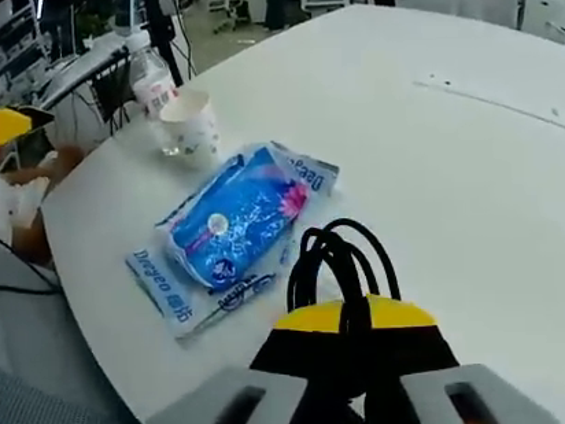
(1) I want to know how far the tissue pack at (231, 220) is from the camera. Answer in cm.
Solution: The estimated depth of the tissue pack at (231, 220) from the camera is 26.0 cm.
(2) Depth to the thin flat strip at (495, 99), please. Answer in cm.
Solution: Looking through the camera, the thin flat strip at (495, 99) is about 34.2 cm away.
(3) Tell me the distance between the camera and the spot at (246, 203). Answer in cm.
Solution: From the lens, the spot at (246, 203) is about 26.9 cm away.
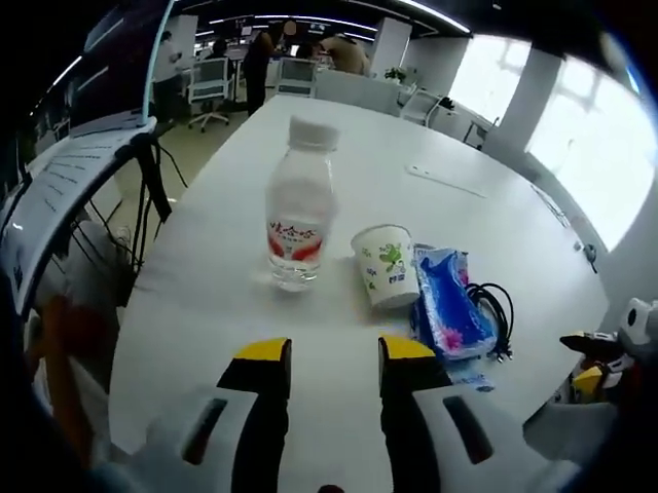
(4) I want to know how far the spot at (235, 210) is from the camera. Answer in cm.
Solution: The estimated depth of the spot at (235, 210) from the camera is 29.6 cm.
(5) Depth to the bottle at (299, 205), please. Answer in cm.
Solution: Looking through the camera, the bottle at (299, 205) is about 14.3 cm away.
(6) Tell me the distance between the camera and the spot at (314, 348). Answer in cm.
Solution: From the lens, the spot at (314, 348) is about 19.8 cm away.
